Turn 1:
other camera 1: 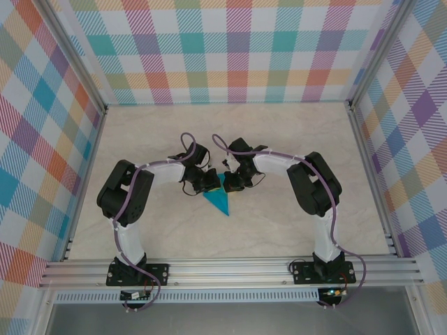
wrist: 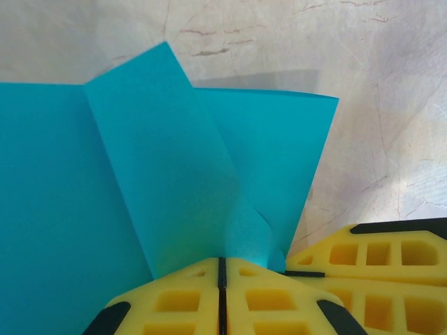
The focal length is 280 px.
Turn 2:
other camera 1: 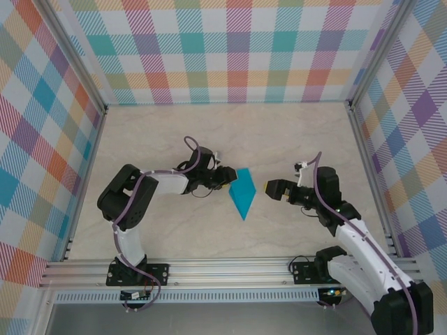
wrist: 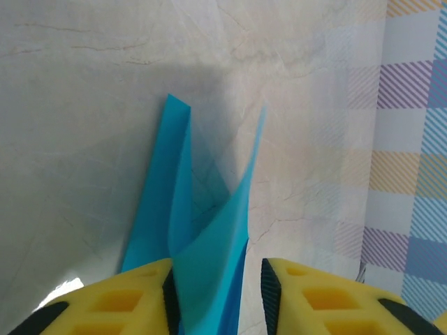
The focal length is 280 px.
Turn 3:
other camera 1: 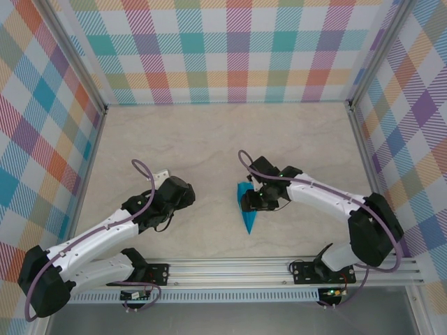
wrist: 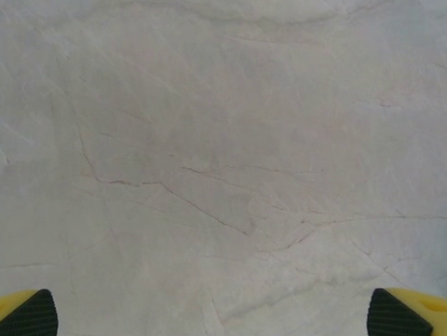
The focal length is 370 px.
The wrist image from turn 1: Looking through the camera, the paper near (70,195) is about 2.3 inches away.
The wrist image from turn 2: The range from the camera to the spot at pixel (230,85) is 5.9 inches.
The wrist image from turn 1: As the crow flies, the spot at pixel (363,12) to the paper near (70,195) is 4.2 inches.
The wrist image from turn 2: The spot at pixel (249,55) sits 6.3 inches from the camera.
